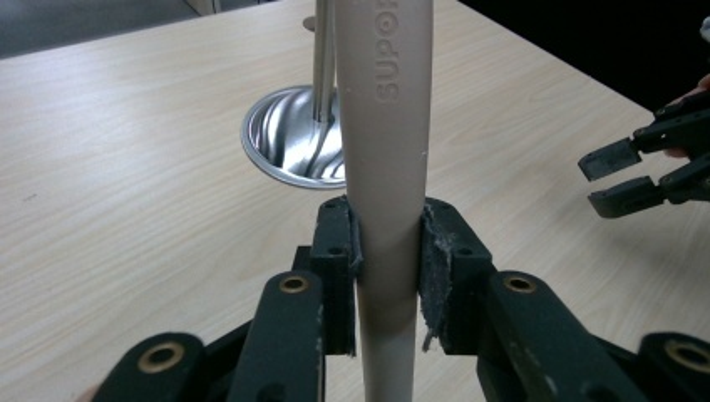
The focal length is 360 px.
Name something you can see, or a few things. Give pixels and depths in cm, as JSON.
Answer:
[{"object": "spoon handle", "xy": [385, 126], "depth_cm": 8.0}]

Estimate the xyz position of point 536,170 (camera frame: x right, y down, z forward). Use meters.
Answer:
(0.189, -0.033, 0.377)

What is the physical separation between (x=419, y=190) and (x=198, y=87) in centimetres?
36.5

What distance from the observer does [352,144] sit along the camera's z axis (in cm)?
8.4

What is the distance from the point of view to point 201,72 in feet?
1.314

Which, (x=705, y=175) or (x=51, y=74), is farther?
(x=51, y=74)

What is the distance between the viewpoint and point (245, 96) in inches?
15.17

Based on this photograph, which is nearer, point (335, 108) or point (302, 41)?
point (335, 108)

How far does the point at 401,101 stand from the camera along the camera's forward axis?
0.254ft

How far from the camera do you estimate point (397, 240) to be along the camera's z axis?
0.093 meters

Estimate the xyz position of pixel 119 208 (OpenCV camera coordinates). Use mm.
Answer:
(-183, 6, 281)

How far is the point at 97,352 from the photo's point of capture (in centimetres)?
21.7

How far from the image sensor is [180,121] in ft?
1.142

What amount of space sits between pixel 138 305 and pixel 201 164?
0.130 meters

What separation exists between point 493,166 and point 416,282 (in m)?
0.301

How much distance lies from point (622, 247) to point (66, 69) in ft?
1.882

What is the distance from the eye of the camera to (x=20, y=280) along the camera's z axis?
23.7 cm

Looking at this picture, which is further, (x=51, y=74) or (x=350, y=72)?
(x=51, y=74)
